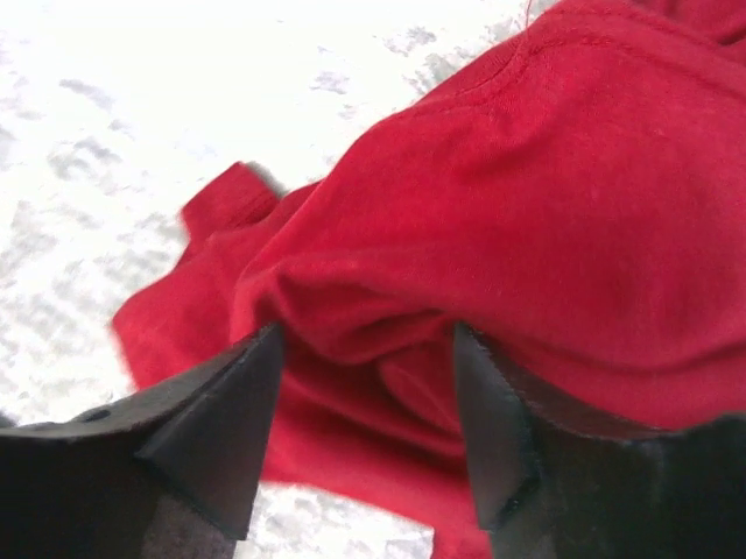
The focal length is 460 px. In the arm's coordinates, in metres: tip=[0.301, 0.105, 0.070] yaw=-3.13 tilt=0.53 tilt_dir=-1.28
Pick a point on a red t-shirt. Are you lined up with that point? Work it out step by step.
Red t-shirt: pixel (553, 204)
Going straight down, the gripper lands at: (366, 333)
Error right in the image ≈ 0.054 m
Error up in the image ≈ 0.042 m
Image right, in the arm's axes = (cos(yaw), sin(yaw)) = (cos(-3.13), sin(-3.13)) = (-1.000, -0.012)
Image up, in the arm's axes = (-sin(yaw), cos(yaw)) = (0.012, -1.000)
Move = error right × image right + error up × image up = 0.054 × (-1.000, -0.012) + 0.042 × (0.012, -1.000) = (-0.053, -0.043) m
New position = tip + move = (0.301, 0.105) + (-0.053, -0.043) = (0.248, 0.062) m
Distance to move = √((-0.053)² + (-0.043)²) = 0.068 m
Lined up (within 0.02 m)? 0.068 ≥ 0.02, so no
